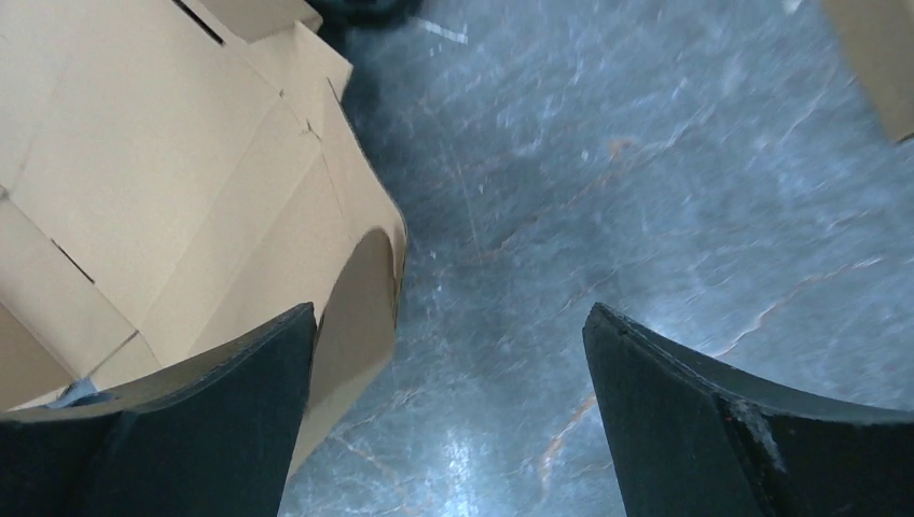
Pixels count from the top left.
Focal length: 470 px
(1) Hey, is the cardboard at pixel (198,209) within 5 in of your fingertips right now?
Solution: no
